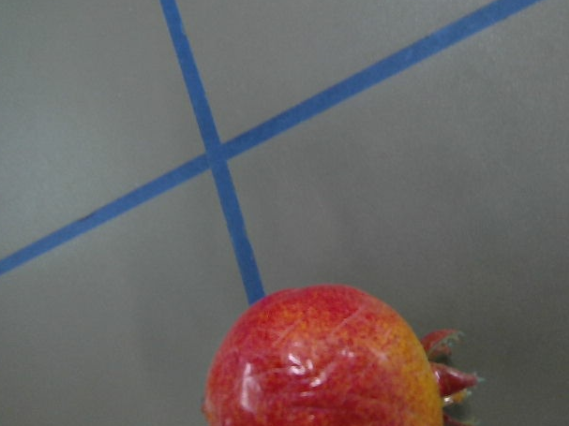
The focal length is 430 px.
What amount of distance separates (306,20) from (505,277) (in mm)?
158

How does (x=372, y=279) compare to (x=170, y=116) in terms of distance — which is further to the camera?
(x=170, y=116)

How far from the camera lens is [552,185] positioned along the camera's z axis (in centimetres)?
17.1

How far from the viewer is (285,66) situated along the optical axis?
22.6cm

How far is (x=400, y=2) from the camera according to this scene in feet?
0.68

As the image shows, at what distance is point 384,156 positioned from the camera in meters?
0.20

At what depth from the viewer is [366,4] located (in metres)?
0.21

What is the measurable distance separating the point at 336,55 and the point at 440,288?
0.12 meters

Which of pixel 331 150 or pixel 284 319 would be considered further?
pixel 331 150

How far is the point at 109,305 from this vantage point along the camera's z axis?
0.817 feet

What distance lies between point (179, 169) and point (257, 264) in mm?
73

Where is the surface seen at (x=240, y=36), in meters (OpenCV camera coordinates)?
(-0.025, -0.098, 0.240)

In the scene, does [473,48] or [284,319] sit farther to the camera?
[473,48]

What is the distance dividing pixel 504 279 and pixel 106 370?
0.692 feet

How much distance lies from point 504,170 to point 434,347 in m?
0.08

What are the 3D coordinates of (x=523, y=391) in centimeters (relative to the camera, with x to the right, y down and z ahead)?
(9.1, 6.9, 16.5)

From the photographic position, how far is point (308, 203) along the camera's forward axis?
0.690 feet

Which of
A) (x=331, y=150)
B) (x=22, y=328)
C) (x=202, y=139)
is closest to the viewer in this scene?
(x=331, y=150)

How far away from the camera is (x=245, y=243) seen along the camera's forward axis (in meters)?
0.22

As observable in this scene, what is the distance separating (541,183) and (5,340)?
0.32 m

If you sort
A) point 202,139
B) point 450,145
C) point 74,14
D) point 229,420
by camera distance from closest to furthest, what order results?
point 229,420, point 450,145, point 202,139, point 74,14

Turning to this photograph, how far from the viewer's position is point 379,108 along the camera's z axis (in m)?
0.20

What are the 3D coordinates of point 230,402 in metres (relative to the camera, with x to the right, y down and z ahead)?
(-0.016, 0.055, 0.126)
